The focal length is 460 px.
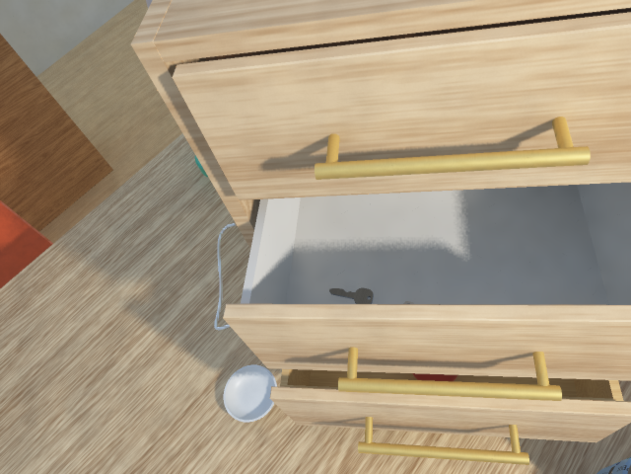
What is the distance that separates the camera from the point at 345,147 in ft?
1.081

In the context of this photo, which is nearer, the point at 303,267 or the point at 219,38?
the point at 219,38

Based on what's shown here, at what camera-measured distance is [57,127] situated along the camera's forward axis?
1979mm

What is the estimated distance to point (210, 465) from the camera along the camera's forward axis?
0.716 metres

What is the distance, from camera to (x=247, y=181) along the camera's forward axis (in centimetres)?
37.2

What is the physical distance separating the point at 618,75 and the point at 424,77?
0.107 meters

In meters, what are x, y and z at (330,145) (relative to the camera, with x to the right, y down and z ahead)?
(0.010, -0.062, 0.314)

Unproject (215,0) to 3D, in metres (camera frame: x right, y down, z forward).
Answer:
(-0.064, -0.152, 0.297)

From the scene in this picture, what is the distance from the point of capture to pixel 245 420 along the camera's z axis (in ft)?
2.364

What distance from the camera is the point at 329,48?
27.4cm

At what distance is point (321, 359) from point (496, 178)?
0.709ft

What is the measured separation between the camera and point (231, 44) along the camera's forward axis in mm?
281

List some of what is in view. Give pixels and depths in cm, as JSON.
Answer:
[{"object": "key", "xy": [357, 295], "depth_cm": 47.9}, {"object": "bowl", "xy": [249, 393], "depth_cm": 76.1}]

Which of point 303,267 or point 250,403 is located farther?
point 250,403

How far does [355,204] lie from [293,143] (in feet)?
0.747

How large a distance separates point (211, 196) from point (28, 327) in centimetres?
45.0

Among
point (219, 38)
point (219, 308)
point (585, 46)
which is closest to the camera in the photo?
point (585, 46)

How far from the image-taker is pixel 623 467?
517mm
